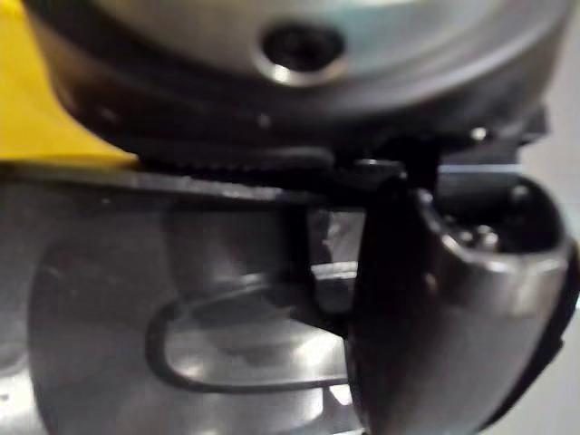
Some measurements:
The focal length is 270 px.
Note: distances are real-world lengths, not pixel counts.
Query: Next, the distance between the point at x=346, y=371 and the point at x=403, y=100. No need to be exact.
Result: 3 in
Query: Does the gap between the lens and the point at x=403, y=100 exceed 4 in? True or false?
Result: False
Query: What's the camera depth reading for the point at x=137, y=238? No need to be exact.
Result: 3 in
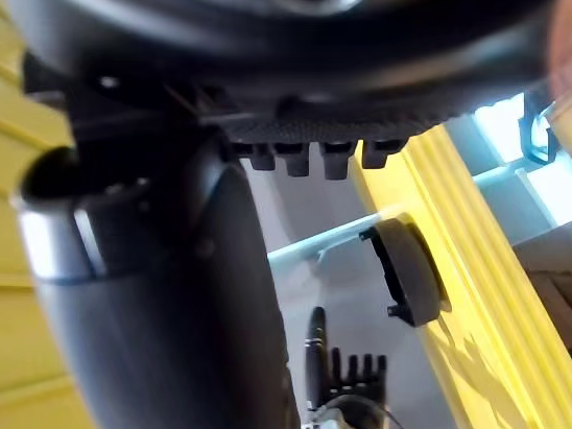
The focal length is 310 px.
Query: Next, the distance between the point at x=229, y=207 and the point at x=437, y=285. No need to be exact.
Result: 14 in
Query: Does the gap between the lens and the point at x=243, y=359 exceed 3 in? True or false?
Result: False
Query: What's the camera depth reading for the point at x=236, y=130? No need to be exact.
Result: 3 in
